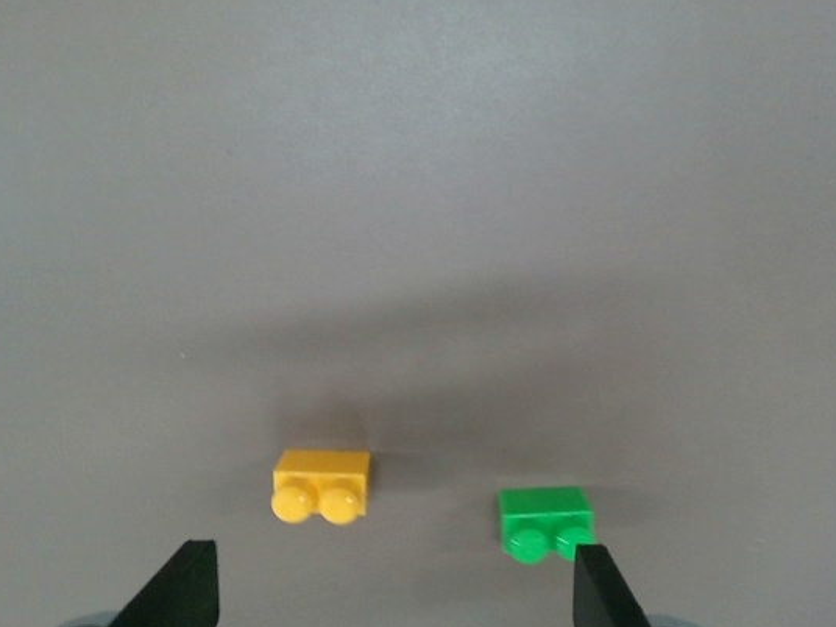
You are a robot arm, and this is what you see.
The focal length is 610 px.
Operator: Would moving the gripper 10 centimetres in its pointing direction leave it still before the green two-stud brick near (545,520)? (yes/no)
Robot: yes
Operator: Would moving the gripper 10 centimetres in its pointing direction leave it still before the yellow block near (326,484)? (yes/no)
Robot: yes
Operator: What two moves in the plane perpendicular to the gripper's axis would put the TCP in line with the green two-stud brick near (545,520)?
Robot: 9 centimetres to the right, 9 centimetres down
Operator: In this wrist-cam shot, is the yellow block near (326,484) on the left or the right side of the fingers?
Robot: left
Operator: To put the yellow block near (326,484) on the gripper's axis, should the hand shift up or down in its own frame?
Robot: down
